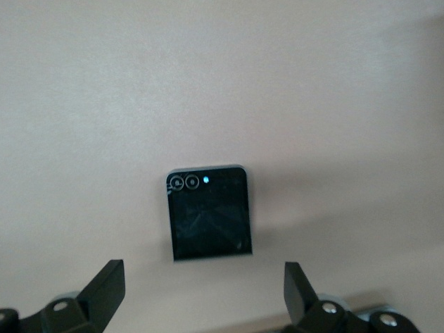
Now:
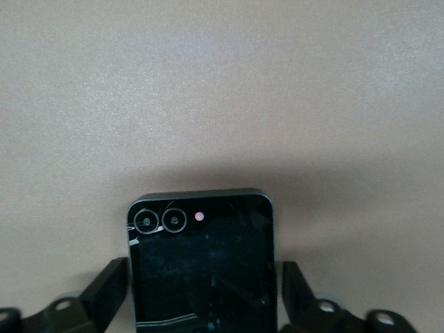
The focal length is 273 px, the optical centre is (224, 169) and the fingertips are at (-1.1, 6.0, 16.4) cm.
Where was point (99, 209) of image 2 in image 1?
[147, 178]
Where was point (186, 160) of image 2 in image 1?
[197, 149]
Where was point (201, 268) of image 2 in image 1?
[207, 208]
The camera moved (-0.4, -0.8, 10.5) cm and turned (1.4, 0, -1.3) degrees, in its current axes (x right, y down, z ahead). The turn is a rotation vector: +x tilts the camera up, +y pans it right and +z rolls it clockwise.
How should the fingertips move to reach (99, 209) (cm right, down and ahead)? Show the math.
Same point in image 1: (147, 178)
Lens distortion: small
Corrected for the turn = (147, 178) rotated by (-1.4, 0, 1.3) degrees = (147, 183)
Shift in x = 147 − 99 = 48 px
Pixels from centre = 147 − 224 = -77 px
Depth = (focal length × move right − pixels from centre × move ahead) / shift = (273 × (-0.4) − (-77) × 10.5) / 48 = (-109.2 − (-808.5)) / 48 = 699.3 / 48 = 14.6 cm
Right of the camera = (x − centre x) × depth / focal length = (99 − 224) × 14.6 / 273 = -6.7 cm
Down from the camera = (y − centre y) × depth / focal length = (209 − 169) × 14.6 / 273 = 2.1 cm
From the fingertips = (right, down, depth) − fingertips = (-6.7, 2.1, 14.6) − (-1.1, 6.0, 16.4) = (-5.6, -3.9, -1.8) cm
Between the fingers? no
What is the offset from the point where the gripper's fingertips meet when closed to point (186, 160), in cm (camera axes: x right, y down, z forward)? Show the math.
Same point in image 1: (197, 149)
Lens distortion: small, but the parallax is too slight for a reliable depth
Estimated depth ≈ 14.4 cm
Right of the camera = (x − centre x) × depth / focal length = (186 − 224) × 14.4 / 273 = -2.0 cm
Down from the camera = (y − centre y) × depth / focal length = (160 − 169) × 14.4 / 273 = -0.5 cm
From the fingertips = (right, down, depth) − fingertips = (-2.0, -0.5, 14.4) − (-1.1, 6.0, 16.4) = (-0.9, -6.5, -2.0) cm
Between the fingers? no
